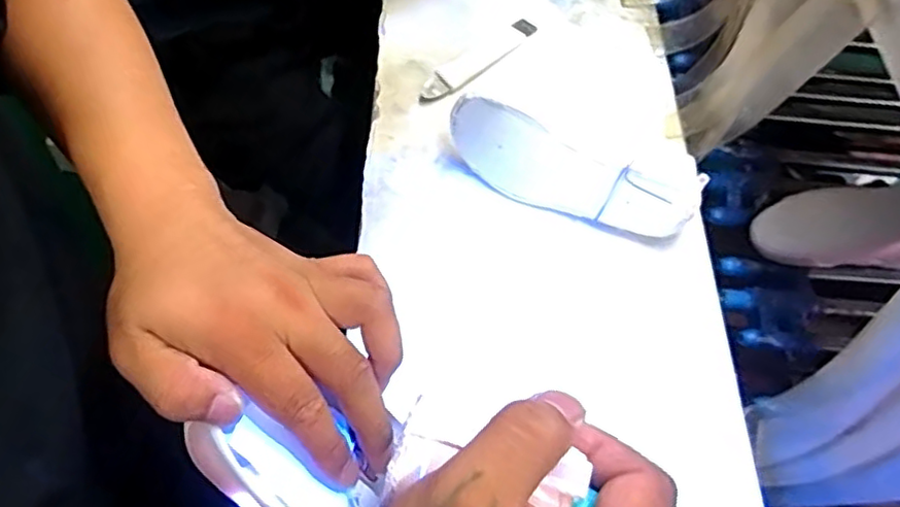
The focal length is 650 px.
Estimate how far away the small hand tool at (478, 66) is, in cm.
64.8
